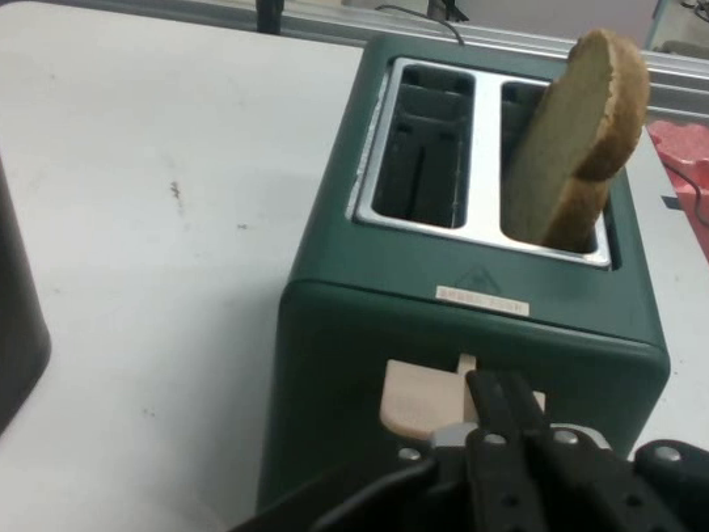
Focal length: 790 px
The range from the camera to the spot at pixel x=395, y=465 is 130 mm.
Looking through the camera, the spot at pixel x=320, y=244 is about 270 mm away.
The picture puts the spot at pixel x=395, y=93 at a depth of 365 mm.
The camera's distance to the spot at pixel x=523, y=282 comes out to 264 mm.
